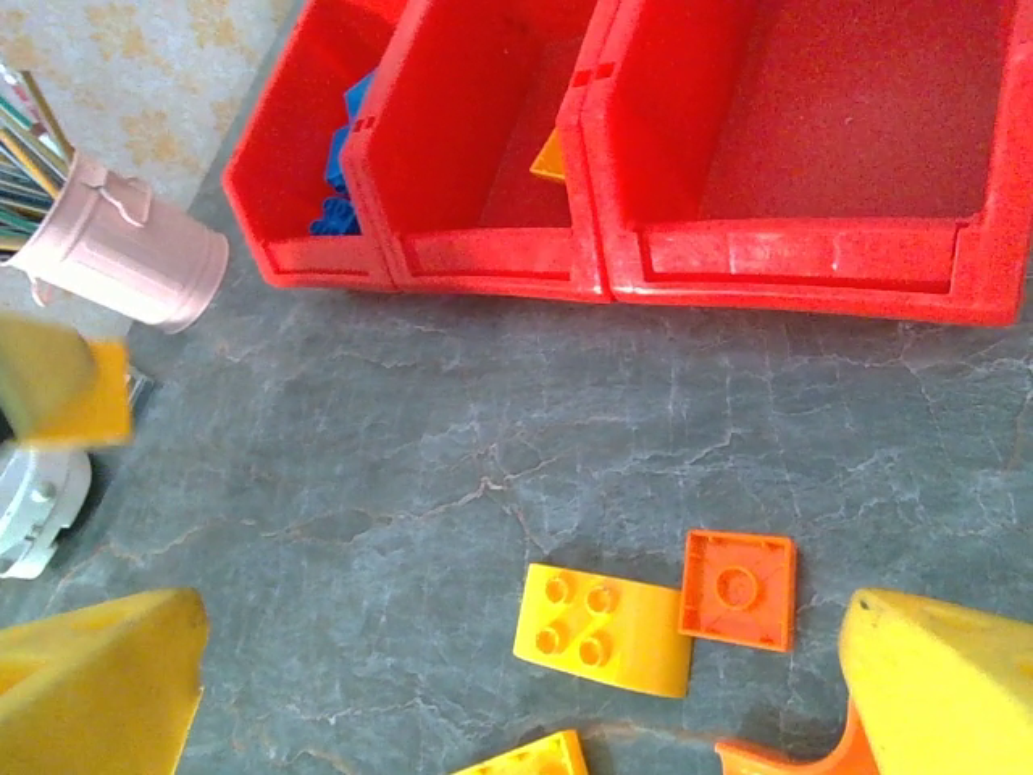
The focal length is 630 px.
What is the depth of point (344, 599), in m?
0.29
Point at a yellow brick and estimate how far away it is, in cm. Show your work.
Position in the image: (601, 628)
Edges: (519, 614), (689, 647)
Span in pixels = √((689 - 519)² + (647 - 614)²) = 173 px
Real span ≈ 5.8 cm
Distance = focal length · real span / span in pixels = 630 · 5.8 / 173 = 21.1 cm
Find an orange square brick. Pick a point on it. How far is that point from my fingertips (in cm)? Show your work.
Where the fingertips would meet: at (525, 619), depth ≈ 9.3 cm
Orange square brick: at (740, 573), depth ≈ 19.4 cm
Ahead = object depth - fingertip depth = 19.4 - 9.3 = 10.1 cm
Right of the fingertips ≈ 6.7 cm
Down from the fingertips ≈ 2.4 cm
Total distance = √(ahead² + right² + down²) = √(10.1² + 6.7² + 2.4²) = 12.4 cm
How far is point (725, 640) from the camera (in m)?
0.18
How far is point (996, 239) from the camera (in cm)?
15.3
